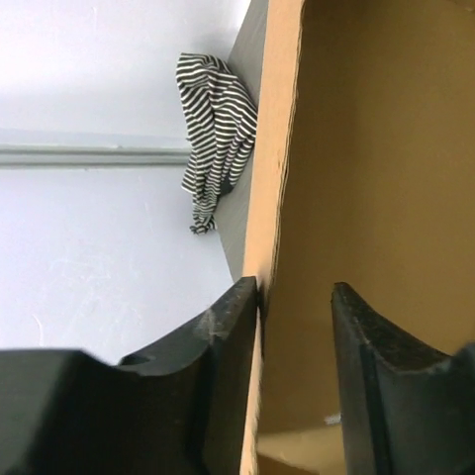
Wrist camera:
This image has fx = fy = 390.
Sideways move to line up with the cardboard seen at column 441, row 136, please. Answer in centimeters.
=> Just about 7.9 centimeters right.
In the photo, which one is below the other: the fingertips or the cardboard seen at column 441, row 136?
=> In the photo, the fingertips are below the cardboard seen at column 441, row 136.
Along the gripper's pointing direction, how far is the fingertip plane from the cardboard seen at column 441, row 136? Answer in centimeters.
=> Around 9.2 centimeters forward.
